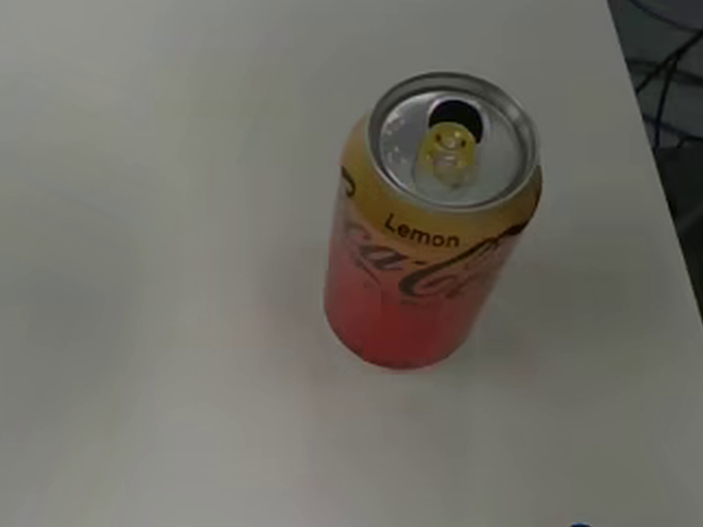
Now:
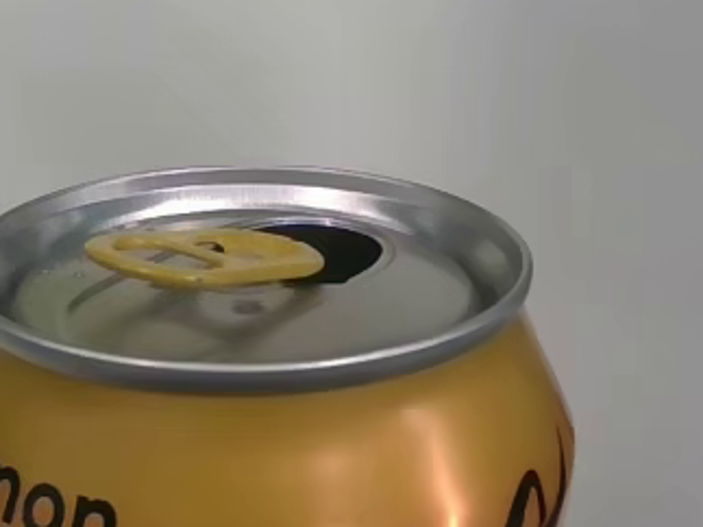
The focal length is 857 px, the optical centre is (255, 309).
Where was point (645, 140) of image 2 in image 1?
hidden
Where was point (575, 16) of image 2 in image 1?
[370, 56]
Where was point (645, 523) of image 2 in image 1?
[547, 454]
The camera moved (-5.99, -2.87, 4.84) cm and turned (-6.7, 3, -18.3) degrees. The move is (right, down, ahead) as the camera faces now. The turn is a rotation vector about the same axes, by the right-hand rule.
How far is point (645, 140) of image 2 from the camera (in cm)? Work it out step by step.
In image 1: hidden, so can't triangulate
Estimated depth ~ 36.5 cm
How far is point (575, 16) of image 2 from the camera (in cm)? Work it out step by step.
In image 1: (370, 56)
Lens distortion: small
With the camera's turn undone = (370, 56) rotated by (6.7, -3, 18.3) degrees = (421, -9)
Disparity in x = 421 - 575 = -154 px
Pixels from centre = 421 - 255 = 166 px
Depth = (focal length * move right - pixels from centre * move ahead) / disparity = (857 * (-5.99) - 166 * 4.84) / (-154) = (-5133.43 - 803.44) / (-154) = -5936.87 / (-154) = 38.6 cm
